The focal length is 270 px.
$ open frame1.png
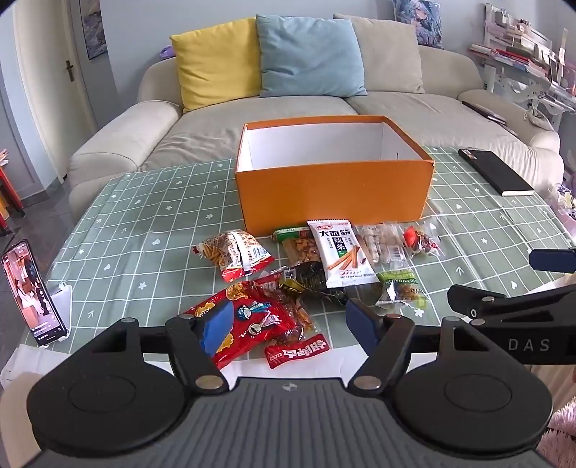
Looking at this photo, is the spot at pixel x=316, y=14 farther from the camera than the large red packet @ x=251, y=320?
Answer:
Yes
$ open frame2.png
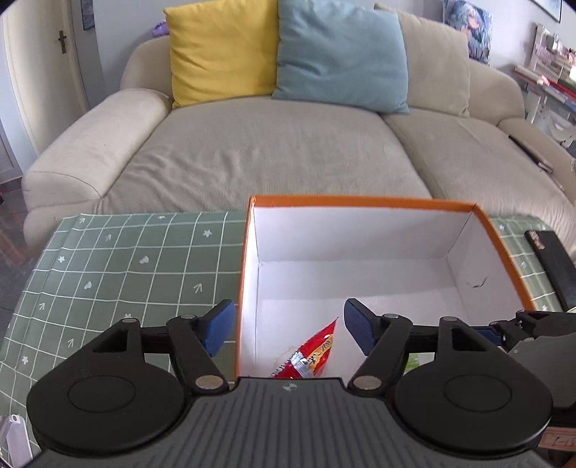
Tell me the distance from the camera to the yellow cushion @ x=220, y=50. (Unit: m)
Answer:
Around 0.697 m
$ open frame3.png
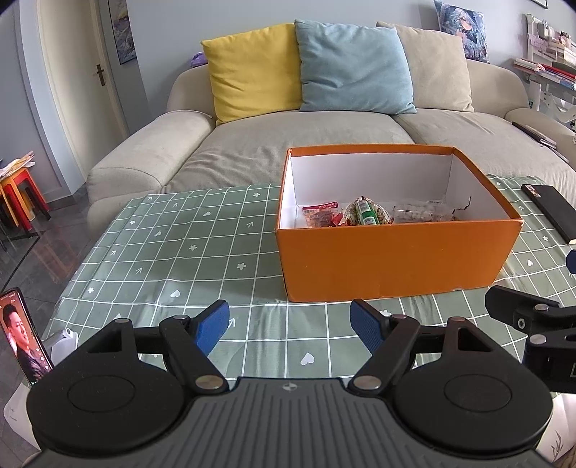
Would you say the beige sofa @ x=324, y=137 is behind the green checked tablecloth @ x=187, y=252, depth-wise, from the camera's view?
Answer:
Yes
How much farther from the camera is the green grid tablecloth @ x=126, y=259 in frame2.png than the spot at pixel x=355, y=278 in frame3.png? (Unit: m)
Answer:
0.070 m
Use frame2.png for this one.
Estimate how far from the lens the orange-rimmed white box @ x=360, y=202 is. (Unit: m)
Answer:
Around 0.288 m
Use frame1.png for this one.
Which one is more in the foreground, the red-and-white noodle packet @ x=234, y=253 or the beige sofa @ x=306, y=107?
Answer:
The red-and-white noodle packet
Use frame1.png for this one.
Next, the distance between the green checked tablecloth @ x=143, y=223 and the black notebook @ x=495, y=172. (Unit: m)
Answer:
Around 0.811 m
